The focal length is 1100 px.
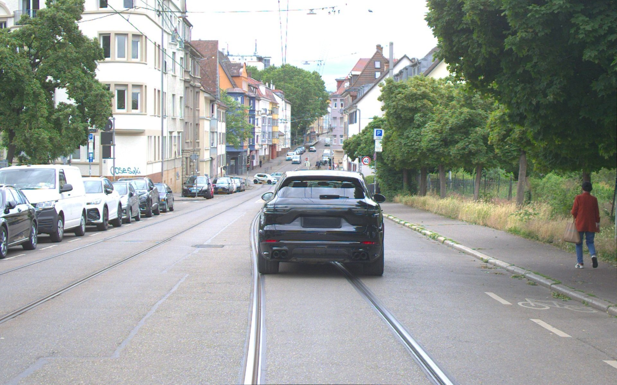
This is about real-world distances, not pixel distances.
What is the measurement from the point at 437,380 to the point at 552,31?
7.71 metres

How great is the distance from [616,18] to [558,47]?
3.62 feet

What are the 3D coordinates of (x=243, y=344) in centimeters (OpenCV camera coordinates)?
(-59, 145, 1029)

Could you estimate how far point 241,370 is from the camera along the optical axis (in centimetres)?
898

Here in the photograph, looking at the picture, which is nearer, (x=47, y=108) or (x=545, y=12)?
(x=545, y=12)

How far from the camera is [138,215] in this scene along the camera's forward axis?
38734 millimetres

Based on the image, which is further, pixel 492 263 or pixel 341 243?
pixel 492 263

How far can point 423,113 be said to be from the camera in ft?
160

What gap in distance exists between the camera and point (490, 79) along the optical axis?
785 inches

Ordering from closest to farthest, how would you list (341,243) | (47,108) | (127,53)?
(341,243), (47,108), (127,53)

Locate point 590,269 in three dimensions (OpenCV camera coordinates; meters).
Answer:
(5.03, 1.42, 19.52)

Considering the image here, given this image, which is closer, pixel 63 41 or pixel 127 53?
pixel 63 41

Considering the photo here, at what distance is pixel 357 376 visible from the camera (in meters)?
8.66

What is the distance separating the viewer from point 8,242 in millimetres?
21238

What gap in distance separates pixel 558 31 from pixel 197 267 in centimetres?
762

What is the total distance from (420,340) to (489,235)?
67.9 feet

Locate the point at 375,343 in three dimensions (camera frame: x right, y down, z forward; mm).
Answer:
(651, 1452, 10380)

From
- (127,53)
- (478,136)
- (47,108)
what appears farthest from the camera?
(127,53)

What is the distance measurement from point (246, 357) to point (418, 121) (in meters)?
40.2

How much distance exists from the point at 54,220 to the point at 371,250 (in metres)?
12.4

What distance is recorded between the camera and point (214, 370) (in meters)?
8.87

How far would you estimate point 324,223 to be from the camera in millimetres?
16214

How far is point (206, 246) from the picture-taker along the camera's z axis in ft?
83.3
